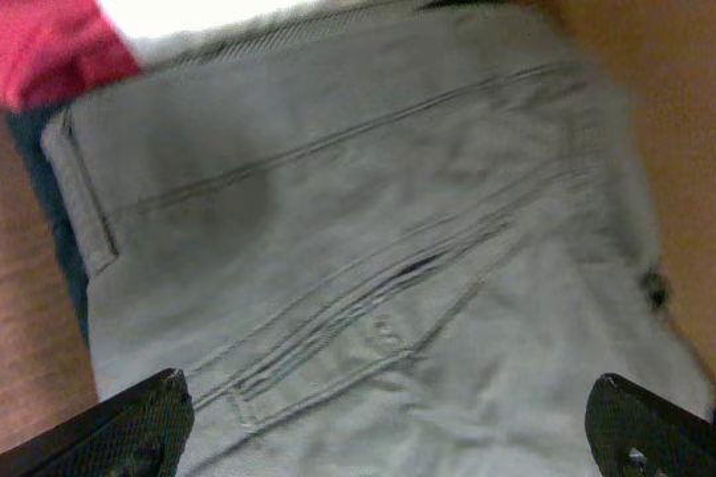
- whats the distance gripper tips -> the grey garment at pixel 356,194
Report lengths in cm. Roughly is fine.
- 8cm
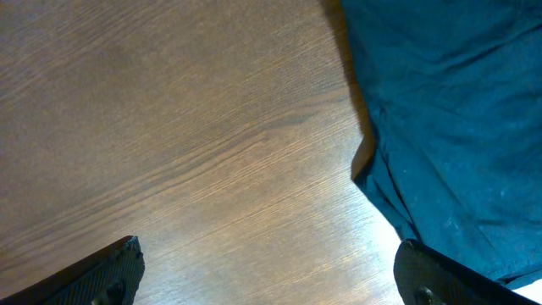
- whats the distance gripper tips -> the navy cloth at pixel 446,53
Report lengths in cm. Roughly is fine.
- 27cm
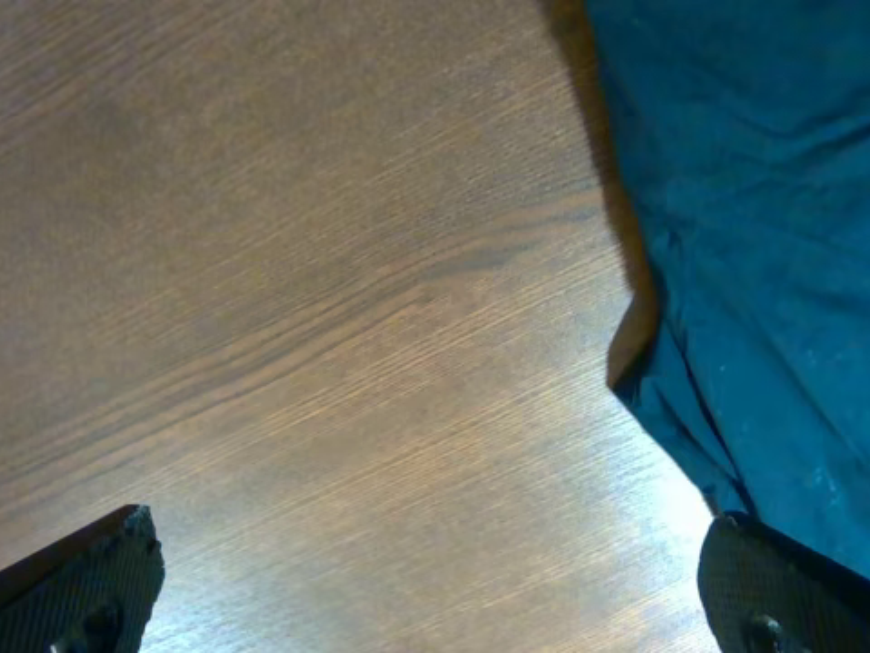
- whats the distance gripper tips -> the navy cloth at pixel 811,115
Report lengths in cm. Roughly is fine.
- 27cm
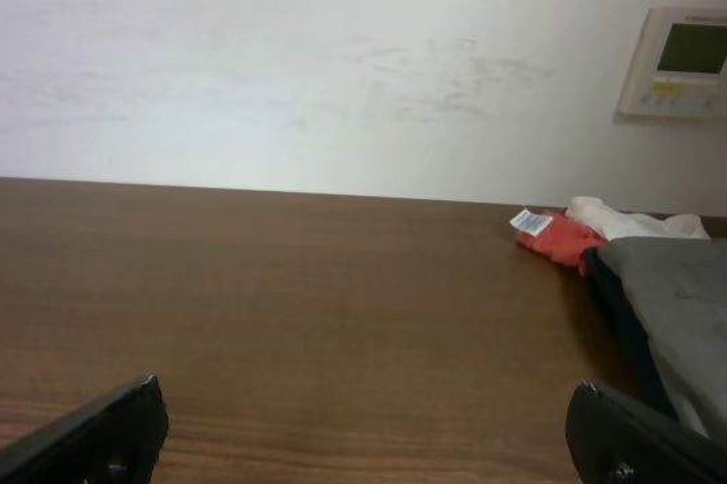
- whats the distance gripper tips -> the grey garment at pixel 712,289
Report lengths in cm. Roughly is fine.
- 40cm
